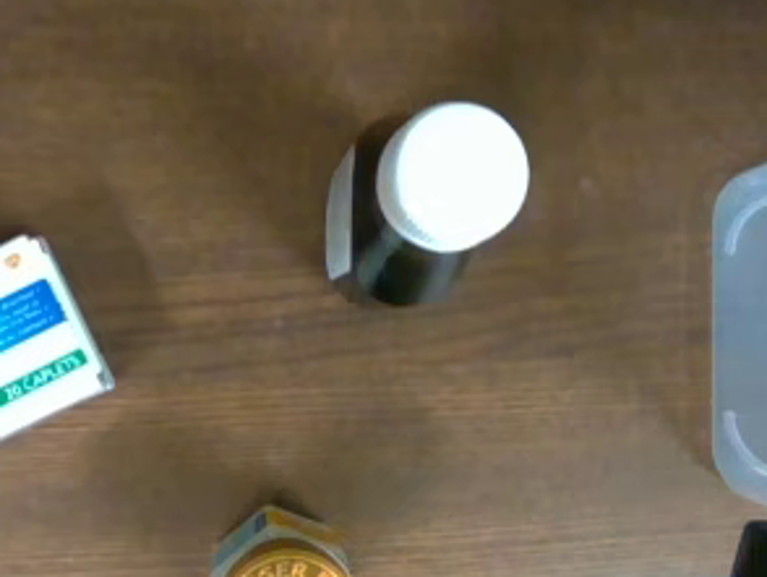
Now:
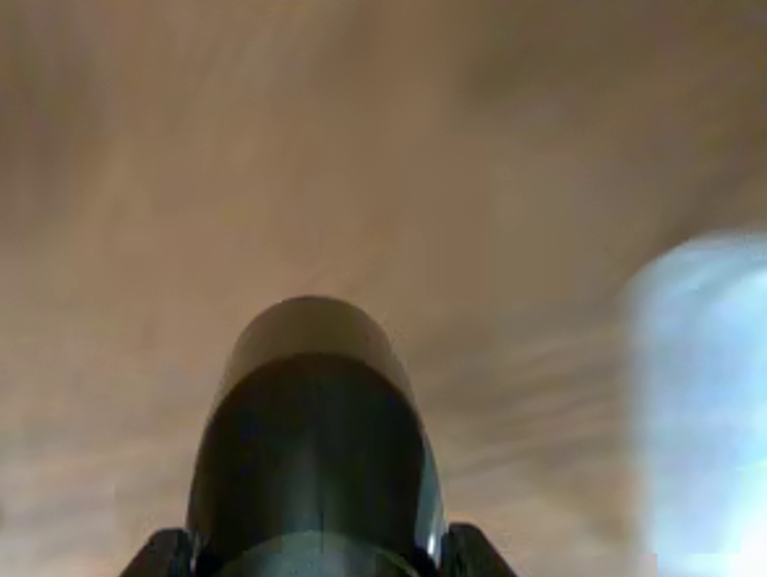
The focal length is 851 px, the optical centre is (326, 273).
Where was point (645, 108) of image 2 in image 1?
[750, 51]
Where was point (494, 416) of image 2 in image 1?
[620, 289]
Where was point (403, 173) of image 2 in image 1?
[560, 71]
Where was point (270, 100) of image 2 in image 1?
out of view
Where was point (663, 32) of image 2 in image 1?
out of view
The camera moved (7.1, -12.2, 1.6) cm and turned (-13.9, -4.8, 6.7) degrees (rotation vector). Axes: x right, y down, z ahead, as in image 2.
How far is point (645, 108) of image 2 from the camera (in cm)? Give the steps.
In image 1: (750, 51)
Lens distortion: small
Corrected for the turn = (750, 51) rotated by (13.9, 4.8, -6.7) degrees = (851, -271)
Parallax in y = -271 − 108 = -379 px
Pixels from centre = -271 − 273 = -544 px
Depth = (focal length × move down − pixels from centre × move ahead) ÷ parallax = (851 × (-12.2) − (-544) × 1.6) ÷ (-379) = (-10382.2 − (-870.4)) ÷ (-379) = -9511.8 ÷ (-379) = 25.1 cm
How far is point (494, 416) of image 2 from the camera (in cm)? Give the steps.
In image 1: (620, 289)
Lens distortion: small
Corrected for the turn = (620, 289) rotated by (13.9, 4.8, -6.7) degrees = (700, 35)
Parallax in y = 35 − 416 = -381 px
Pixels from centre = 35 − 273 = -238 px
Depth = (focal length × move down − pixels from centre × move ahead) ÷ parallax = (851 × (-12.2) − (-238) × 1.6) ÷ (-381) = (-10382.2 − (-380.8)) ÷ (-381) = -10001.4 ÷ (-381) = 26.3 cm
